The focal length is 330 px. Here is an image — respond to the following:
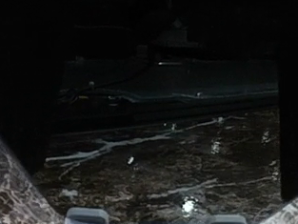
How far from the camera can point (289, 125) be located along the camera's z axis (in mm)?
119

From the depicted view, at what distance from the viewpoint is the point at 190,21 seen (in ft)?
0.366

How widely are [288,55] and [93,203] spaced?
9.5 centimetres

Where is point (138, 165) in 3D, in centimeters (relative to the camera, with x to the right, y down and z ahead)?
(-0.4, 2.0, 12.3)

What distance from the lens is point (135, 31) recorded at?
113 millimetres

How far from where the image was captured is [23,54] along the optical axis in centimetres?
11.5

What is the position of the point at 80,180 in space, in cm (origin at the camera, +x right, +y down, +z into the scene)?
(-2.7, 2.7, 12.5)

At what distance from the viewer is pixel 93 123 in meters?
0.120

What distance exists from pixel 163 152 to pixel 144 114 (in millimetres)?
16

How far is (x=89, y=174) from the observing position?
0.125 meters

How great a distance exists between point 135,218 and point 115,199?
0.44 inches

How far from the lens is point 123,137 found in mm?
121

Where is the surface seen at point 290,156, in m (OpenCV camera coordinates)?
(0.056, 0.019, 0.122)

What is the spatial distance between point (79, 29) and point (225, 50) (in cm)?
5.3

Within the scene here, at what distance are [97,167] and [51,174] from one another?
0.063 feet

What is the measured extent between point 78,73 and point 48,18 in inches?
0.91

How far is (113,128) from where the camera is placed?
120 mm

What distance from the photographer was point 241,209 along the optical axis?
0.127 metres
